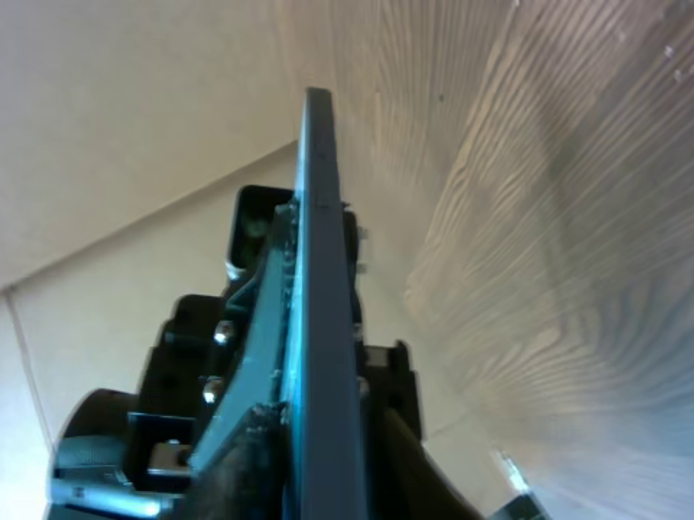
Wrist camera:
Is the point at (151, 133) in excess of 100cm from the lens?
no
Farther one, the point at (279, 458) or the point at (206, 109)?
the point at (206, 109)
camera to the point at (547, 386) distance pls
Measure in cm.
roughly 49.7cm
